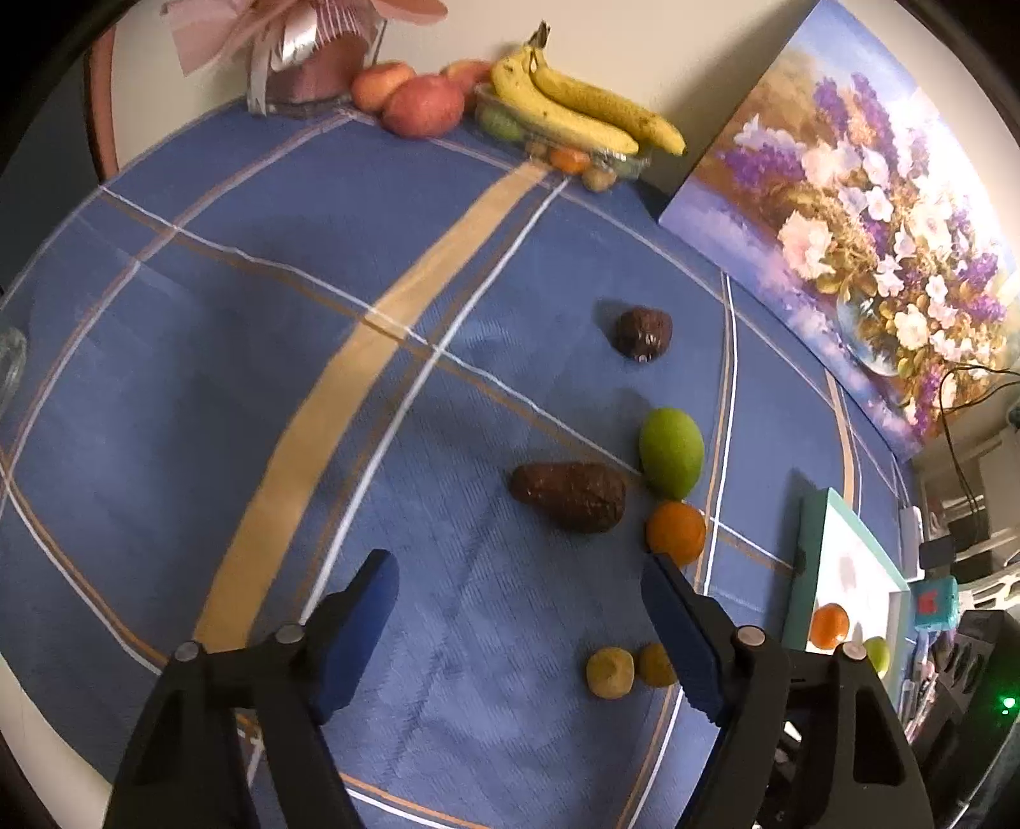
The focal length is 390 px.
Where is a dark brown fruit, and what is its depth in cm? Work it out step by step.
Pixel: (582, 496)
Endpoints: (512, 495), (625, 499)
Size in pixels = sqrt((625 - 512)**2 + (499 - 495)**2) = 113 px
Real size ~ 5.2 cm
Depth = focal length * real size / size in pixels = 390 * 5.2 / 113 = 17.9 cm
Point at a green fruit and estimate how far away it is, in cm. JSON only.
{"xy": [670, 439], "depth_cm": 19.5}
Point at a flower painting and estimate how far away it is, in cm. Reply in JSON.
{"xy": [805, 222], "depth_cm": 27.1}
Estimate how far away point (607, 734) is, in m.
0.155
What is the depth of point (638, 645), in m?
0.178
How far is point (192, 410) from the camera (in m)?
0.141
